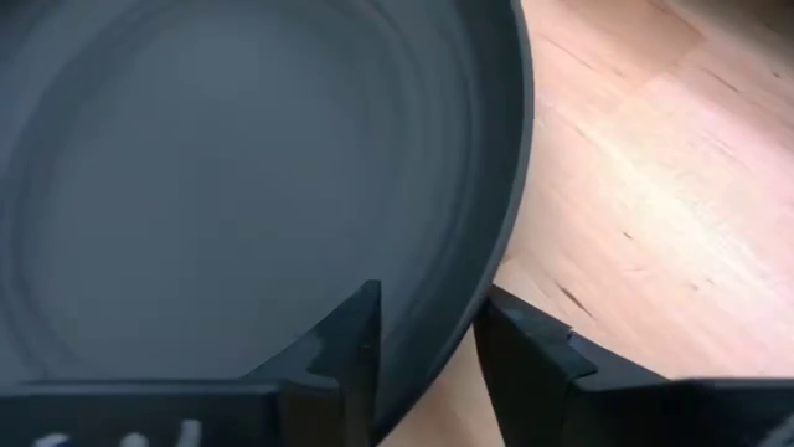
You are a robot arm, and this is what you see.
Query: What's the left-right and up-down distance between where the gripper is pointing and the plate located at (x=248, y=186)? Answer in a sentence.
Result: In the wrist camera view, aligning the jaws with the plate located at (x=248, y=186) takes a move of 6.5cm to the left and 1.6cm up.
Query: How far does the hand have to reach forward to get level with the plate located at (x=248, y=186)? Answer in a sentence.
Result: Measured along the approach axis, the fingertips are short of the plate located at (x=248, y=186) by 5.1cm.
